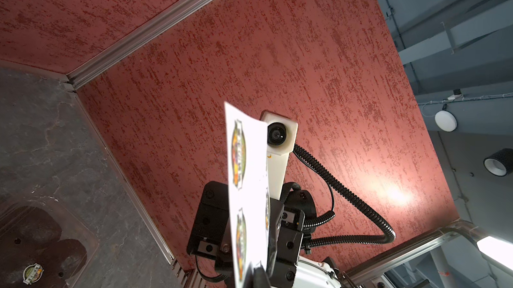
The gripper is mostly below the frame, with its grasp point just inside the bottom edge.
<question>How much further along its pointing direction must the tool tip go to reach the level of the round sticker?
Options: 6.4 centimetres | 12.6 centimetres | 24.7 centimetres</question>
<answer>12.6 centimetres</answer>
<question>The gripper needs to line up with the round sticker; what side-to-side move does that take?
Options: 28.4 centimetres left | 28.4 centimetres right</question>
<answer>28.4 centimetres left</answer>
